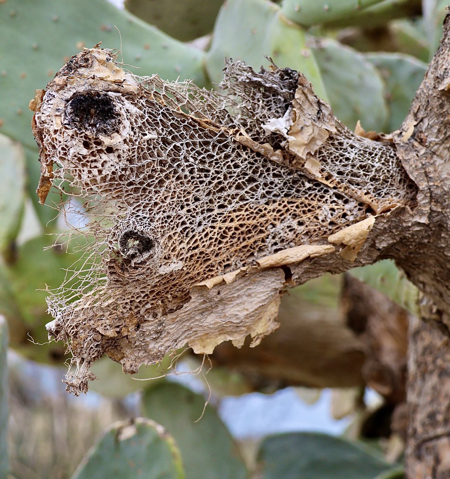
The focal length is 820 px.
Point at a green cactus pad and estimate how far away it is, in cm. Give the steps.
Location: (351, 85)
Edge pixels: (322, 39), (380, 130)
Apparent span = √((380 − 322)² + (130 − 39)²) = 108 px
True span ≈ 11.0 cm
Depth = focal length × true span ÷ apparent span = 820 × 11.0 ÷ 108 = 83.5 cm
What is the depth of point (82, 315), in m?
0.44
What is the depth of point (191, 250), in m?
0.44
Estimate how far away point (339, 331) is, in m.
1.09
